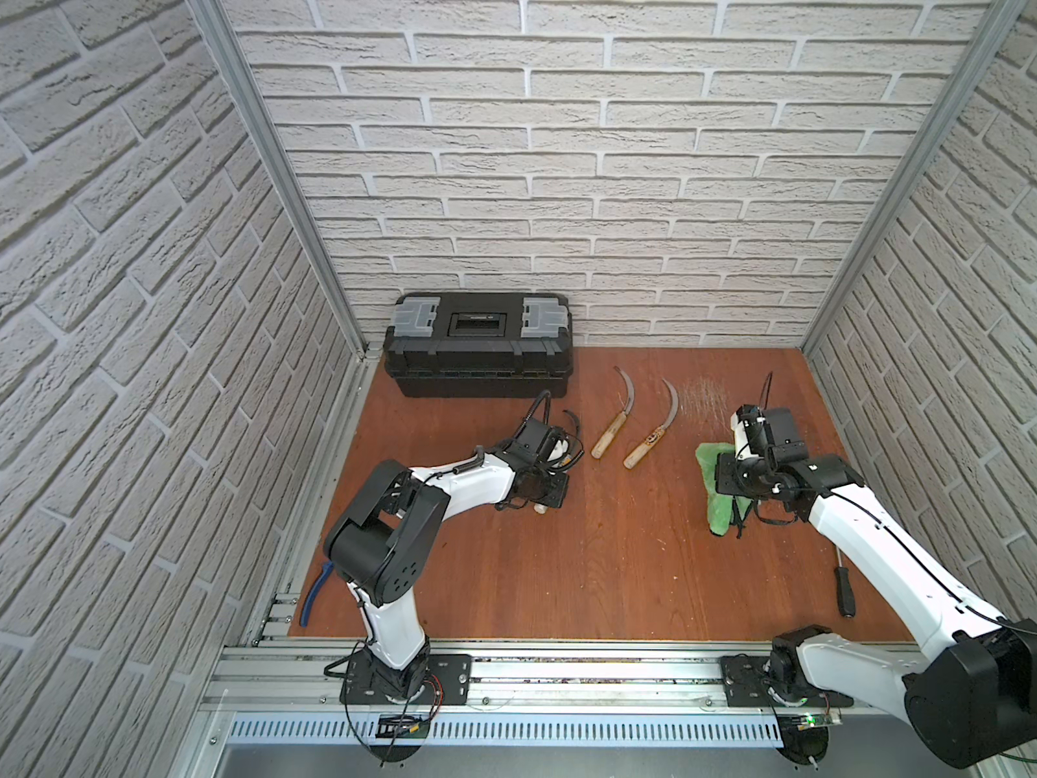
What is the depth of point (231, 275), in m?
0.777
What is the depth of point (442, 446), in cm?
106.1
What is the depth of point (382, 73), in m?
0.785
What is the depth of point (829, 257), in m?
1.076
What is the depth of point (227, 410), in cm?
77.4
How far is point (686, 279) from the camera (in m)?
1.121
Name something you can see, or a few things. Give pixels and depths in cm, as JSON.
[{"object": "black plastic toolbox", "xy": [479, 344], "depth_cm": 99.8}]
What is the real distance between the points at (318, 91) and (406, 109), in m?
0.146
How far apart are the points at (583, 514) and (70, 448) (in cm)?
74.7
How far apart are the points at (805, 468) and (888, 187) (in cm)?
71.0
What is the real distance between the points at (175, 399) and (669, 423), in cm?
89.5
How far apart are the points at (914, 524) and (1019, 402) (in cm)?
31.6
